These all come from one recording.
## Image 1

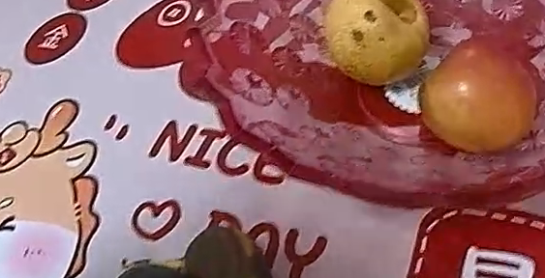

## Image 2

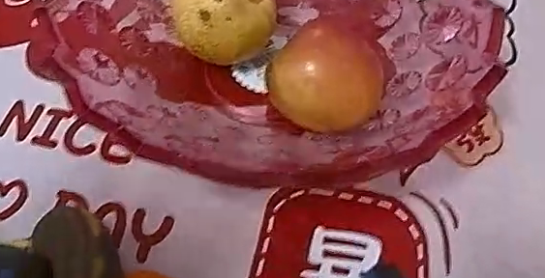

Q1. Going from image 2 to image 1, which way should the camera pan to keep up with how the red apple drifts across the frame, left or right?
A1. Right.

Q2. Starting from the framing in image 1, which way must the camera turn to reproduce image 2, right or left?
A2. Right.

